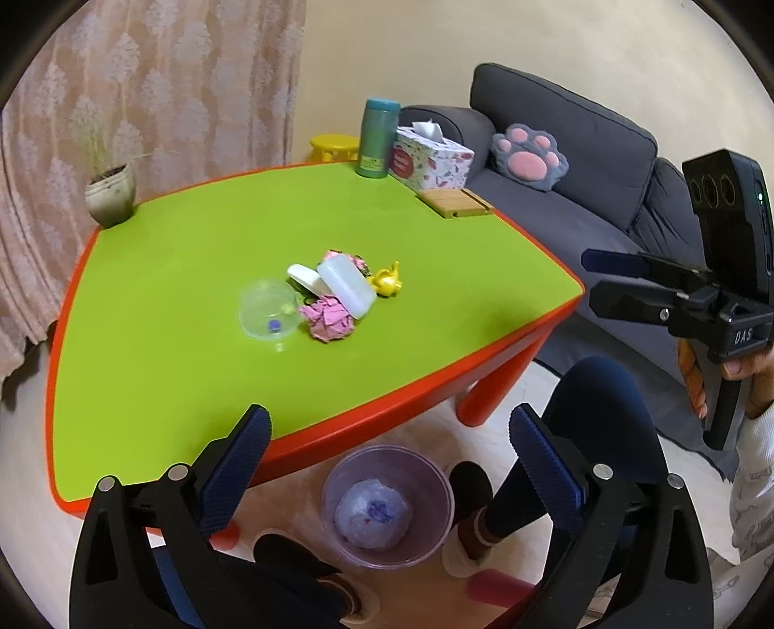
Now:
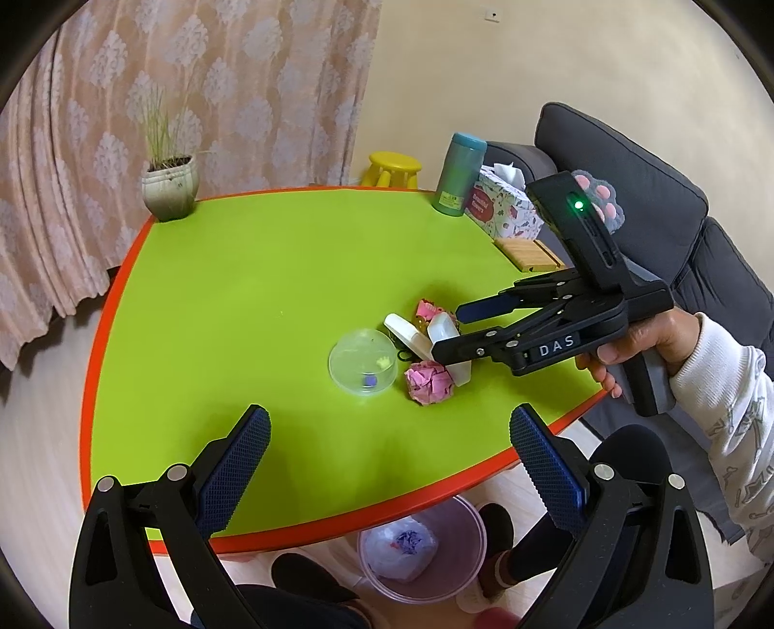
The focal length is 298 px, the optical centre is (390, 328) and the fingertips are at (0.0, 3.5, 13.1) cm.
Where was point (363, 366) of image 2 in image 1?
[268, 313]
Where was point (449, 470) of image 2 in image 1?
[356, 401]
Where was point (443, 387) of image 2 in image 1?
[338, 319]
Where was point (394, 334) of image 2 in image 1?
[296, 281]
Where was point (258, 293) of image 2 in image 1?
[185, 270]
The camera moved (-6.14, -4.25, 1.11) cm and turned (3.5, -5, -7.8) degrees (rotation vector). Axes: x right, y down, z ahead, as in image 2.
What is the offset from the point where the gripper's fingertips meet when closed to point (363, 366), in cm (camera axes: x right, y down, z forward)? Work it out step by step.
Same point in image 1: (268, 313)
Lens distortion: too large to triangulate
Depth ~ 25.4 cm
Right of the camera = (x - centre x) * depth / focal length = (363 - 390) * 25.4 / 298 = -2.3 cm
Down from the camera = (y - centre y) * depth / focal length = (366 - 328) * 25.4 / 298 = 3.2 cm
From the fingertips = (right, down, depth) - fingertips = (-2.3, 3.2, 25.4) - (0.0, 3.5, 13.1) = (-2.3, -0.3, 12.3) cm
Between the fingers? no
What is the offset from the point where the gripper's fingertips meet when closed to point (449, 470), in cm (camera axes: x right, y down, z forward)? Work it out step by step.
Same point in image 1: (356, 401)
Lens distortion: too large to triangulate
Depth ~ 20.7 cm
Right of the camera ~ 4.5 cm
Down from the camera ~ 10.9 cm
From the fingertips = (right, down, depth) - fingertips = (4.5, 10.9, 20.7) - (0.0, 3.5, 13.1) = (4.5, 7.4, 7.6) cm
Between the fingers? no
